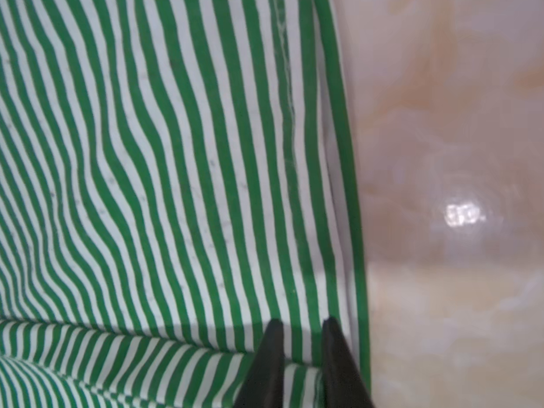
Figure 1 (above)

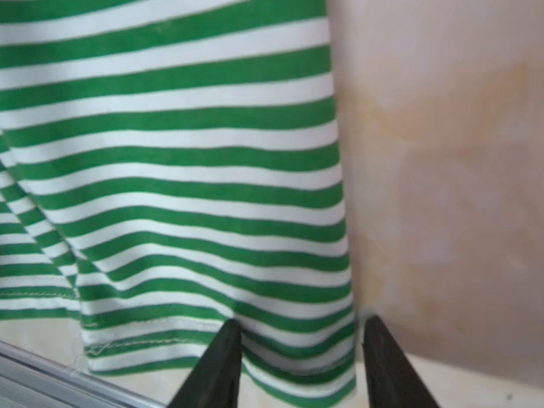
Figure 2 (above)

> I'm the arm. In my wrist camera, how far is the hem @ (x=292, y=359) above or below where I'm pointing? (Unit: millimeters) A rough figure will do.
down: 4
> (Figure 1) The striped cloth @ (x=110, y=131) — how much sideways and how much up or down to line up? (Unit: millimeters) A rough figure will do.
left: 76; up: 45
